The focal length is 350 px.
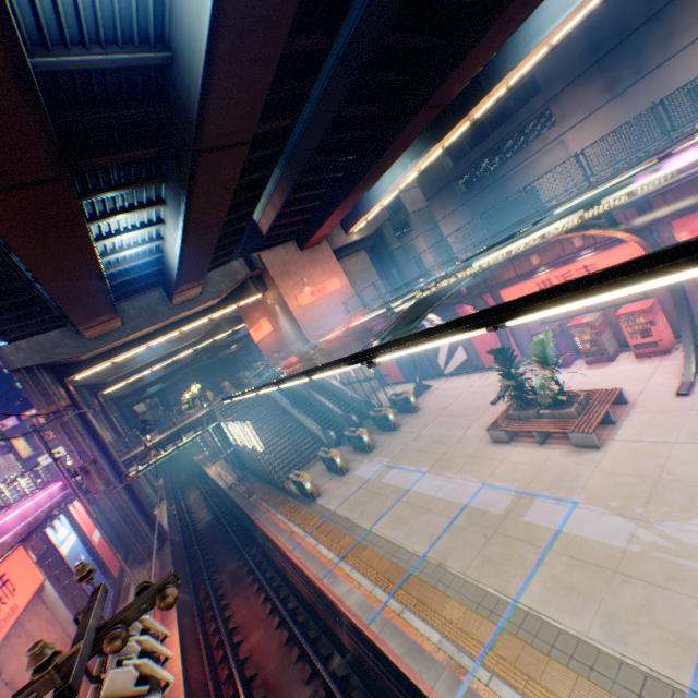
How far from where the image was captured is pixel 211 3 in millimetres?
6887

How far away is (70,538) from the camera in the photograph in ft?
49.9

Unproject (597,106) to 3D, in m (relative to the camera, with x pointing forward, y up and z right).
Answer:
(27.75, 19.29, 19.73)

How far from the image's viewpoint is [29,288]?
1612cm

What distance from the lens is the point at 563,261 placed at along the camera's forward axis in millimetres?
15391

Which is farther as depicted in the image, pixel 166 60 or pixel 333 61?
pixel 333 61

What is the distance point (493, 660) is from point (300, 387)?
22.9 metres

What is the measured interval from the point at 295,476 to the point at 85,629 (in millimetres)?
16869

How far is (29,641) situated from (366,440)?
46.5ft

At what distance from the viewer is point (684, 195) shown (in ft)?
38.4

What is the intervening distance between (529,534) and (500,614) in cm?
222

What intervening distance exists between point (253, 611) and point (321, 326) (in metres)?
20.1

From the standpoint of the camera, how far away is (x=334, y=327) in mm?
13422

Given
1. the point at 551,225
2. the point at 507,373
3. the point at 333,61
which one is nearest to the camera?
the point at 551,225

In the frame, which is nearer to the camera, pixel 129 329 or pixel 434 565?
pixel 434 565

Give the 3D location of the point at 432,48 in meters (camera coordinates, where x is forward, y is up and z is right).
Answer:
(14.45, 12.44, 3.46)

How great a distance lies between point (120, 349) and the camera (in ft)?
79.0

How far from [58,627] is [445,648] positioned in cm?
1332

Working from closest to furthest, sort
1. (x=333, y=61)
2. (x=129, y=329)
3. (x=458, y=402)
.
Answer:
(x=333, y=61) → (x=458, y=402) → (x=129, y=329)

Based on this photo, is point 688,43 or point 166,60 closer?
point 166,60

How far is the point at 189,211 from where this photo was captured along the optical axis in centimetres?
1384

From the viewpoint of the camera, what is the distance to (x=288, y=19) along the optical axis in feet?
26.5

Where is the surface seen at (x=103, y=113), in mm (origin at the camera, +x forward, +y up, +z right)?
(9516, 6408, -6706)
